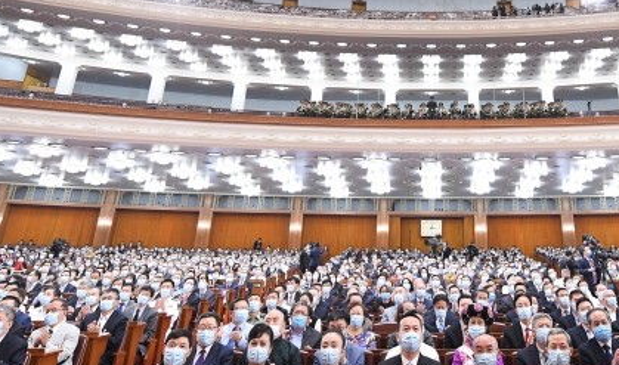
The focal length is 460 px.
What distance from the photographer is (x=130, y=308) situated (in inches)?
203

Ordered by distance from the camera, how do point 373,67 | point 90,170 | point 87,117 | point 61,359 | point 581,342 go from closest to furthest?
point 61,359 → point 581,342 → point 87,117 → point 90,170 → point 373,67

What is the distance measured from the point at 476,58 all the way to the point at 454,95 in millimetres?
2452

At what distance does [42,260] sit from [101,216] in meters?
6.69

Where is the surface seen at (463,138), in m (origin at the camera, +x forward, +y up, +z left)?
(13.37, 1.22, -4.27)

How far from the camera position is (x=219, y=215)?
1886 cm

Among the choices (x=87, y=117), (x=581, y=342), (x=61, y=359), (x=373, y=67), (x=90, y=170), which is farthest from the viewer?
(x=373, y=67)

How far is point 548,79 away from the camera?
19.5 m

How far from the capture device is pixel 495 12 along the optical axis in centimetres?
1851

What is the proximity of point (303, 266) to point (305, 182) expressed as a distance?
6068mm

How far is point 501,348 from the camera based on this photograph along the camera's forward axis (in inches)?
171

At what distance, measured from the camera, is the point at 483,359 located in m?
2.51

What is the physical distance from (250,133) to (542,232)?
40.4 ft

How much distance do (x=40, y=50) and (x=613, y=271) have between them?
20.5 m

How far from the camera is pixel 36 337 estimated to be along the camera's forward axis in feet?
11.6

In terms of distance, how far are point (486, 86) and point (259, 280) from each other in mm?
15424

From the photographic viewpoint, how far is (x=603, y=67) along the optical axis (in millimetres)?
18663

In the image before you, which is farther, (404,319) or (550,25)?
(550,25)

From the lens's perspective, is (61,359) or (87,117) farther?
(87,117)

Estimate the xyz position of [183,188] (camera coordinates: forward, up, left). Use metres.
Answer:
(18.28, -0.25, 5.15)

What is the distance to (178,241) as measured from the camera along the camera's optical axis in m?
18.4

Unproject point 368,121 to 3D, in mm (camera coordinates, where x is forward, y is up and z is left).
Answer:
(13672, 1745, -1681)
